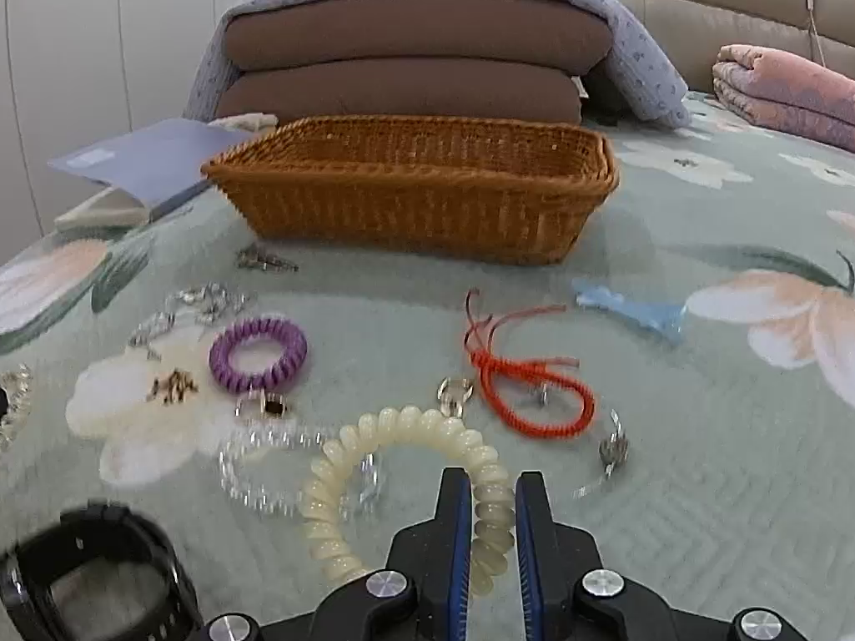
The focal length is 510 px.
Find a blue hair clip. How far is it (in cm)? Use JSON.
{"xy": [662, 320], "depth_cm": 27.0}
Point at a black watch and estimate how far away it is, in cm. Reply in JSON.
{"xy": [98, 530], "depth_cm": 12.7}
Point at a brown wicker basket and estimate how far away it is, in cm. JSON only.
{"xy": [463, 188], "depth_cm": 28.0}
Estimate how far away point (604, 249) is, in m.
0.349
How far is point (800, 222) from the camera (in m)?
0.448
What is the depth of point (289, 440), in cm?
19.5
